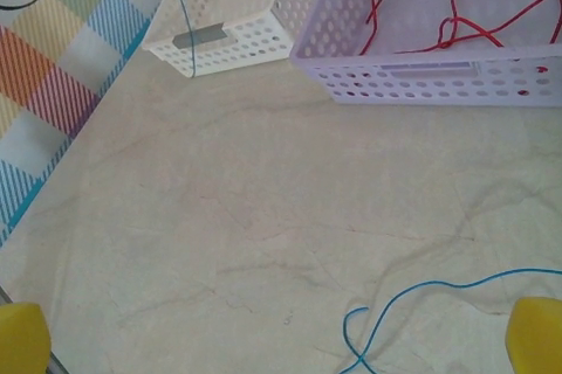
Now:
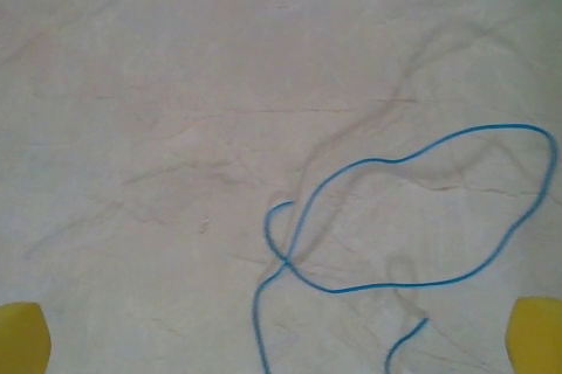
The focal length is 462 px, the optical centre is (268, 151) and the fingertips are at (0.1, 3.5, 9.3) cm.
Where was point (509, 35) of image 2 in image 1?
[551, 199]
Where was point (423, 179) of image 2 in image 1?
[479, 303]
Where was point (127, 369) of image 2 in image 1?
out of view
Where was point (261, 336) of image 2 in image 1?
out of view
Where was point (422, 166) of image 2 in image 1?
[479, 293]
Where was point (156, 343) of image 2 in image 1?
out of view
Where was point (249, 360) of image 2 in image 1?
out of view
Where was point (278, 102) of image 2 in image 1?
[359, 224]
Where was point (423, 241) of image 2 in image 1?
[478, 354]
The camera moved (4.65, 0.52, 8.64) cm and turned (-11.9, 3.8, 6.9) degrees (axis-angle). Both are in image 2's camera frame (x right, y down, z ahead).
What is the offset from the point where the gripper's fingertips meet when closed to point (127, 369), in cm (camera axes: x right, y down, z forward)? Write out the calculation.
In image 1: out of view, so can't triangulate
Estimated depth ≈ 31.5 cm
Right of the camera ≈ -9.7 cm
Down from the camera ≈ 15.1 cm
From the fingertips = (right, down, depth) - fingertips = (-9.7, 15.1, 31.5) - (0.1, 3.5, 9.3) = (-9.8, 11.6, 22.2) cm
Between the fingers? no
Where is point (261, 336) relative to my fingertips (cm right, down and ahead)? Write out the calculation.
In image 1: out of view, so can't triangulate
Estimated depth ≈ 27.0 cm
Right of the camera = (x - centre x) · depth / focal length = (261 - 268) · 27.0 / 462 = -0.4 cm
Down from the camera = (y - centre y) · depth / focal length = (336 - 151) · 27.0 / 462 = 10.8 cm
From the fingertips = (right, down, depth) - fingertips = (-0.4, 10.8, 27.0) - (0.1, 3.5, 9.3) = (-0.5, 7.3, 17.7) cm
Between the fingers? no
